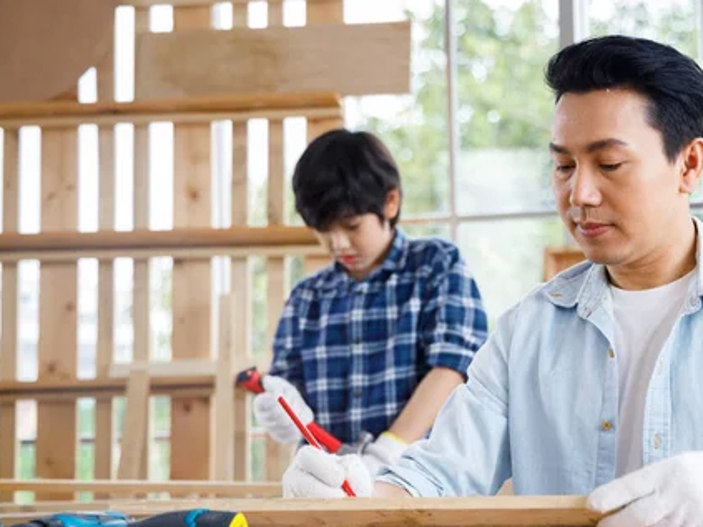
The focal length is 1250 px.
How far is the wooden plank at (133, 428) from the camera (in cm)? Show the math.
Endpoints: (142, 363), (128, 480)
Actual size: about 42.2 cm
Size in the image = sqrt((142 - 128)^2 + (480 - 363)^2) = 118 px
Depth = focal length * actual size / size in the image = 1250 * 42.2 / 118 = 447.0 cm
